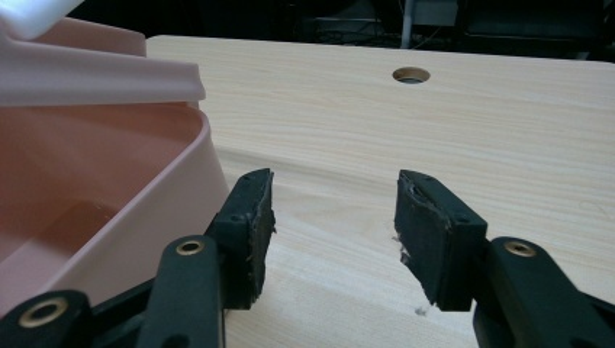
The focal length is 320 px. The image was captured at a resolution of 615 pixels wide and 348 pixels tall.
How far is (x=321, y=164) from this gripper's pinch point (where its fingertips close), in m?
0.203

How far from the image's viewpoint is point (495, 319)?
0.066m

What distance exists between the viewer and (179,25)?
1.442 metres

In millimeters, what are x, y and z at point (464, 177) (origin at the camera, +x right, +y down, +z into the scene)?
(142, 4, 282)

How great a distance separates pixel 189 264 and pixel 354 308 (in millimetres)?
171

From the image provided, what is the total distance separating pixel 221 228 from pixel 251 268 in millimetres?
12

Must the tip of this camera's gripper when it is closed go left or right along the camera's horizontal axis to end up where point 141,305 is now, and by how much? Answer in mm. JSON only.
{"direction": "left", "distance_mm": 43}

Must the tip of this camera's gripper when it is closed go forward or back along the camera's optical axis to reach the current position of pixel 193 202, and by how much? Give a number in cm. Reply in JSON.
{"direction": "forward", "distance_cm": 2.9}

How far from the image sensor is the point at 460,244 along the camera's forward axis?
7.1 centimetres

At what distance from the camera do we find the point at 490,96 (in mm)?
372

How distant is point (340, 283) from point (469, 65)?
1.207ft

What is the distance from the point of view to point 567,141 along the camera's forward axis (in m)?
0.303

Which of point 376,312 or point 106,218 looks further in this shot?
point 106,218

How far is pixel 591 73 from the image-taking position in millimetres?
387

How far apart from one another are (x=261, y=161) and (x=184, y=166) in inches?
7.41

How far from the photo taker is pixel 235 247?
0.073m

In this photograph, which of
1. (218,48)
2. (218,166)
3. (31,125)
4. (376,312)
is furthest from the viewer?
(218,48)

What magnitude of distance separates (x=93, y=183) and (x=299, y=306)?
0.215 meters

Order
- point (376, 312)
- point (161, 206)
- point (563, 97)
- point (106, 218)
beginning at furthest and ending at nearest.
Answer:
point (563, 97) → point (106, 218) → point (376, 312) → point (161, 206)

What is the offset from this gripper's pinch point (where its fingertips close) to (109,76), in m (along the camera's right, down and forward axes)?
(-0.092, -0.047, 0.019)

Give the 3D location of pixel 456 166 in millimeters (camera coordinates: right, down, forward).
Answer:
(139, -7, 293)

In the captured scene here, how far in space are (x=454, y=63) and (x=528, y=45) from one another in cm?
79.8

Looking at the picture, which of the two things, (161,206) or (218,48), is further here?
(218,48)

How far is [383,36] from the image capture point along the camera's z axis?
201.7 centimetres

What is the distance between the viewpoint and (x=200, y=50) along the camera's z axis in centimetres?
57.4

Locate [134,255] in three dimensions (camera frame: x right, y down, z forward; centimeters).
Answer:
(-6.3, 3.0, 11.4)

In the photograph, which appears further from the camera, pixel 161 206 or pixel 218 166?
pixel 218 166
